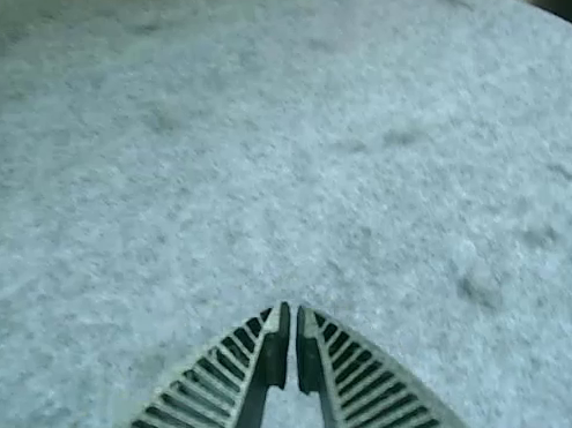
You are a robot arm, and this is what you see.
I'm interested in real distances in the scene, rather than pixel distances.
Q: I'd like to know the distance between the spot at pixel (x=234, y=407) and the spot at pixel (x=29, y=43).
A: Close to 330 mm.
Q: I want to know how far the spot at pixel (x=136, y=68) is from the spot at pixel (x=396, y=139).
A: I'd say 165 mm.
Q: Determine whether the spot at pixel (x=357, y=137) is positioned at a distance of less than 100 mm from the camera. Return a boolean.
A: false
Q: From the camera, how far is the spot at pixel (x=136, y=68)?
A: Depth: 330 mm.
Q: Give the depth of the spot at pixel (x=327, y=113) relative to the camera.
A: Depth: 302 mm.
